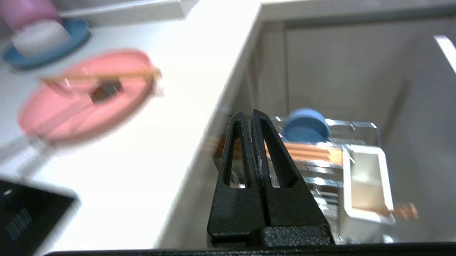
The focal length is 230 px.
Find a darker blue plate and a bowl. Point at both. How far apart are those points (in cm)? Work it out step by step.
Darker blue plate: pixel (47, 55), depth ~ 52.4 cm
Bowl: pixel (306, 126), depth ~ 55.1 cm
Gap in the image plane ~ 62.3 cm
Depth gap = 55.1 - 52.4 = 2.7 cm
Distance = sqrt(gap in the image plane**2 + depth gap**2) = sqrt(62.3**2 + 2.7**2) = 62.4 cm
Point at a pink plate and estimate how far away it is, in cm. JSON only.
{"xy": [86, 94], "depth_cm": 34.8}
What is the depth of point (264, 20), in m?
0.51
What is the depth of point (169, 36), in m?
0.45
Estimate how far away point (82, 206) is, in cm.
21.7
